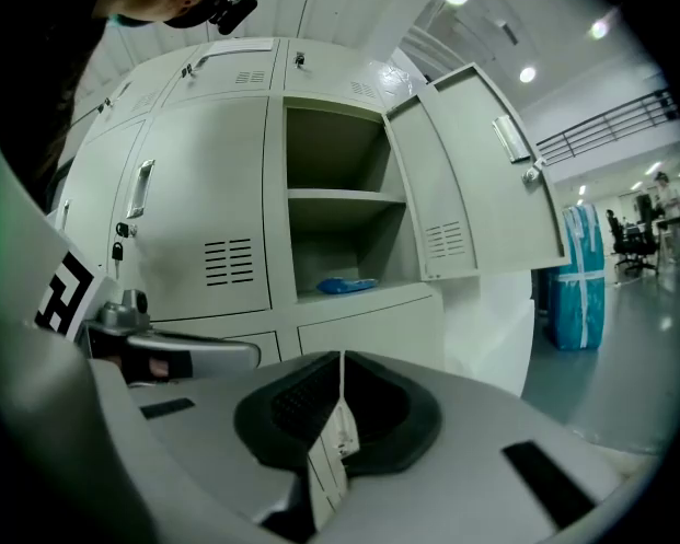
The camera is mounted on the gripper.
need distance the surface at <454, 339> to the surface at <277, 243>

It comes to 0.389 m.

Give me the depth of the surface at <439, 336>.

Estimated at 0.302 m.

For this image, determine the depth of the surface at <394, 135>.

It's roughly 0.312 m from the lens.

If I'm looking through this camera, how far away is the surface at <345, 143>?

It's roughly 0.421 m from the lens.

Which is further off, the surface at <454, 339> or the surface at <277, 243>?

I'd go with the surface at <454, 339>.

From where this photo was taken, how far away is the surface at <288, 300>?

That's 0.219 m.

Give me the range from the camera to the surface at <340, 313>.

Maybe 0.240 m.

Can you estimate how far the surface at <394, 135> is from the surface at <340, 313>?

Just about 0.412 m.

